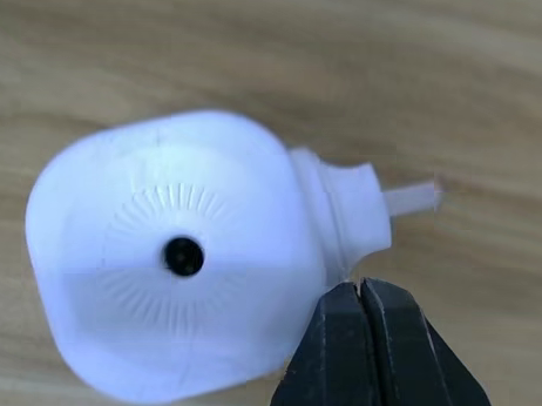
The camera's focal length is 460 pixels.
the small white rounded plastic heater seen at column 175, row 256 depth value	9.5 centimeters
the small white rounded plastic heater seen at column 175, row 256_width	5.5 centimeters
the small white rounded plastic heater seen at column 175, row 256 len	10.3 centimeters
